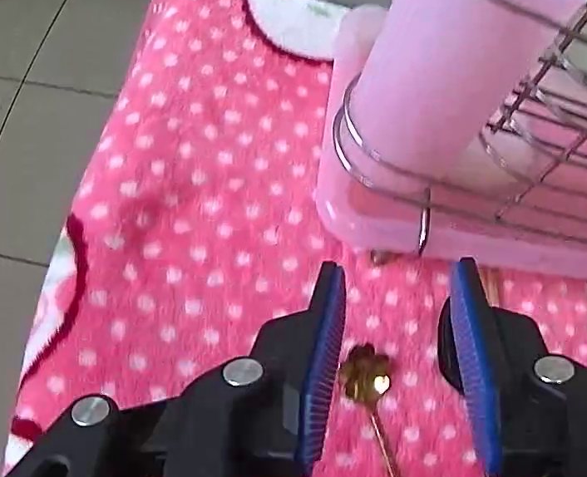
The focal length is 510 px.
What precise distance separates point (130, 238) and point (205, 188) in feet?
0.157

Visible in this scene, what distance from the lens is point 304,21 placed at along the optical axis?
31.7 centimetres

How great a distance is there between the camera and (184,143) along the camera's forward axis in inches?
10.33

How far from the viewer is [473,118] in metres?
0.188

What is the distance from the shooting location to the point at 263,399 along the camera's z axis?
0.264 ft

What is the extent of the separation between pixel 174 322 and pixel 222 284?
30mm

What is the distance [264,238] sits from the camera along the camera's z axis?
255 millimetres

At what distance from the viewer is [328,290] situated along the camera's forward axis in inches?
4.24

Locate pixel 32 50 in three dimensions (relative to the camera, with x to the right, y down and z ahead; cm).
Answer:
(-52.1, -32.6, 85.1)

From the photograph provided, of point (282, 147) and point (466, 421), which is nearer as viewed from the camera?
point (466, 421)

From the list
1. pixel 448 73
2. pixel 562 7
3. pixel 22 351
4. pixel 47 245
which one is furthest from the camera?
pixel 47 245

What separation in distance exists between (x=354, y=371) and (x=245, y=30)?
0.693 feet

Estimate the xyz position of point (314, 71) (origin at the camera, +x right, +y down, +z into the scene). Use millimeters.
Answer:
(12, -103, 307)

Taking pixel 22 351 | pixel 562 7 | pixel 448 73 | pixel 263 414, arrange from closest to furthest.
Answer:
pixel 263 414, pixel 562 7, pixel 448 73, pixel 22 351

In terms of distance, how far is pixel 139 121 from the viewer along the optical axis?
0.849 feet

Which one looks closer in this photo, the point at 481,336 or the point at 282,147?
the point at 481,336

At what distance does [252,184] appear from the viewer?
0.266 metres

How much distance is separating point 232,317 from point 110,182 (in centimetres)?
8.7

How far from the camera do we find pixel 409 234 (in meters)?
0.237

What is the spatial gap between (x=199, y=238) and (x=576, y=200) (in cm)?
20.9

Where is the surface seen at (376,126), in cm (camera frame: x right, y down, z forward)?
(3.4, -4.6, 20.7)

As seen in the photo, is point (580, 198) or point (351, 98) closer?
point (351, 98)

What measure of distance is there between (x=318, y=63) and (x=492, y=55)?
173mm
